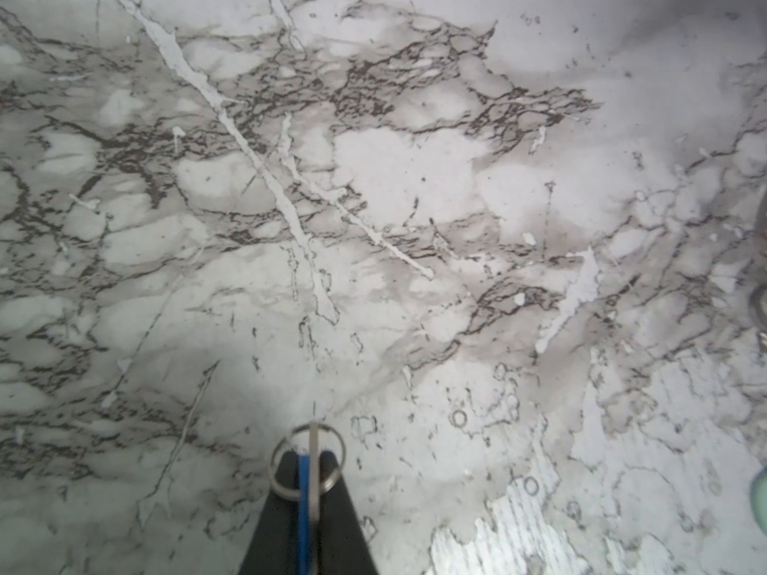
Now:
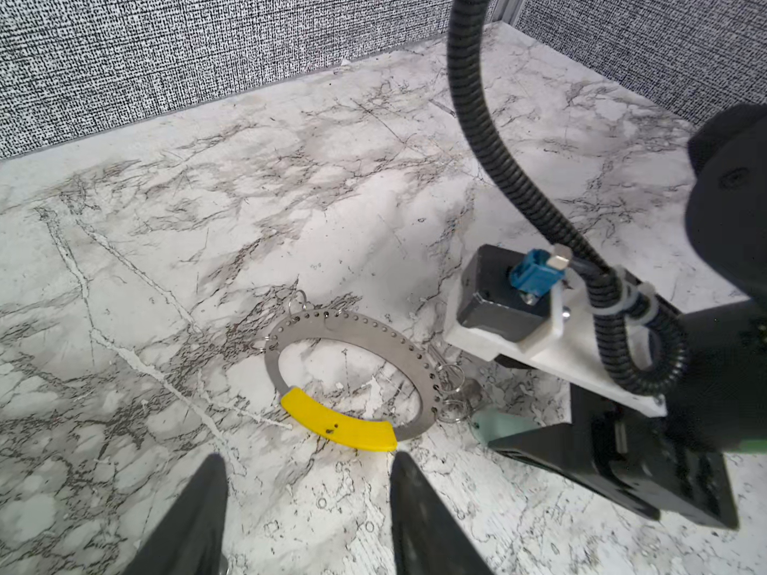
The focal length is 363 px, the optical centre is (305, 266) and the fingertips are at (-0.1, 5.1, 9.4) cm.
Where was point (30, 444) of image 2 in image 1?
out of view
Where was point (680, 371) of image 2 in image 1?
out of view
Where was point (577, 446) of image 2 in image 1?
out of view
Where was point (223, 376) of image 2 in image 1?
[328, 144]
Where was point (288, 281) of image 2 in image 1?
[477, 25]
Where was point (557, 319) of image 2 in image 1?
out of view
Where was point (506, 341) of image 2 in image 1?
out of view
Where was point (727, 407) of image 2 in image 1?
out of view
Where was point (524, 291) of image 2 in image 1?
out of view
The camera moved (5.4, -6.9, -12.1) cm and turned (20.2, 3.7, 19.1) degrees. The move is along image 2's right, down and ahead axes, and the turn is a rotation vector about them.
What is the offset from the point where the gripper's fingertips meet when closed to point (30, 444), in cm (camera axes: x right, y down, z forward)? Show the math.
In image 1: out of view, so can't triangulate
Estimated depth ≈ 23.5 cm
Right of the camera ≈ -18.0 cm
Down from the camera ≈ 10.8 cm
From the fingertips = (right, down, depth) − fingertips = (-18.0, 10.8, 23.5) − (-0.1, 5.1, 9.4) = (-17.9, 5.7, 14.1) cm
Between the fingers? no
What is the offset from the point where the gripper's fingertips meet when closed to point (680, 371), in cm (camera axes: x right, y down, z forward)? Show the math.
In image 1: out of view, so can't triangulate
Estimated depth ≈ 14.9 cm
Right of the camera ≈ 15.5 cm
Down from the camera ≈ 4.0 cm
From the fingertips = (right, down, depth) − fingertips = (15.5, 4.0, 14.9) − (-0.1, 5.1, 9.4) = (15.6, -1.1, 5.5) cm
Between the fingers? no
